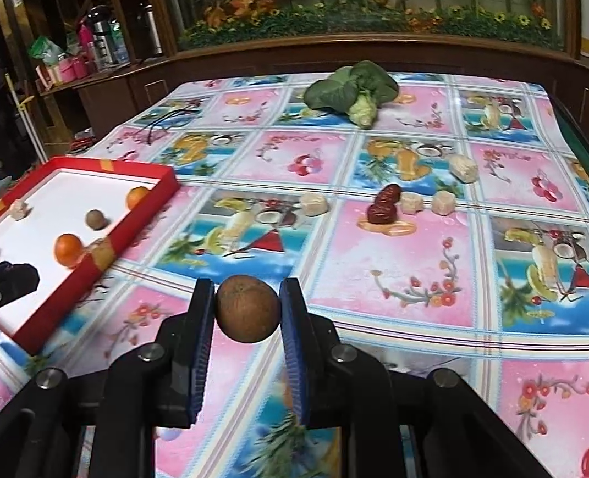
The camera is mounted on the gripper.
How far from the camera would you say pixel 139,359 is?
0.069 m

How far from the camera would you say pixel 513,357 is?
0.181 m

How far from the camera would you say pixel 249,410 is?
0.183 m

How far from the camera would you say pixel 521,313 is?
0.203 m

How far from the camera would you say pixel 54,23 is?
1.421 m

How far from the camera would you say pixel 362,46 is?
1.086 m

